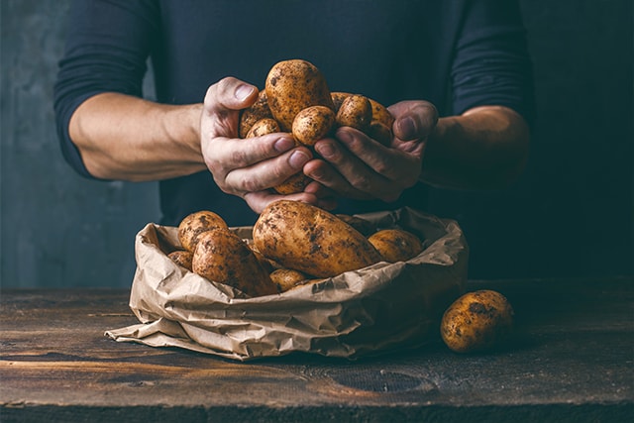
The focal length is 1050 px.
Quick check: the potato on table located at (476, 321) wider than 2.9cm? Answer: Yes.
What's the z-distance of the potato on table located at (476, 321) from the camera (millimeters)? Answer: 947mm.
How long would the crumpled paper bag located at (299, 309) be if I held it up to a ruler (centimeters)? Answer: 32.2cm.
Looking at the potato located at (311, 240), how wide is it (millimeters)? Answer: 61mm.
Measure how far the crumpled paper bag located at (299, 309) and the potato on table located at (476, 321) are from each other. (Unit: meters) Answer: 0.163m.
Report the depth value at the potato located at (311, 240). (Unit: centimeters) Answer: 98.9cm.
